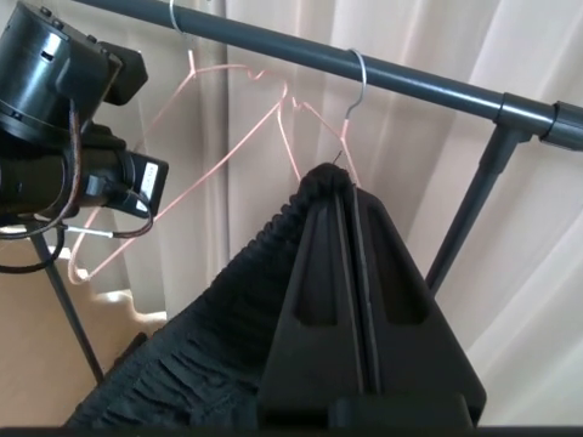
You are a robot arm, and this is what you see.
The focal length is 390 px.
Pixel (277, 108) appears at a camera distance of 67.1cm.
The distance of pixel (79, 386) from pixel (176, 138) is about 86.6cm.
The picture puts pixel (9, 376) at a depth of 120.2cm.
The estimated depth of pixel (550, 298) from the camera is 68.0cm.
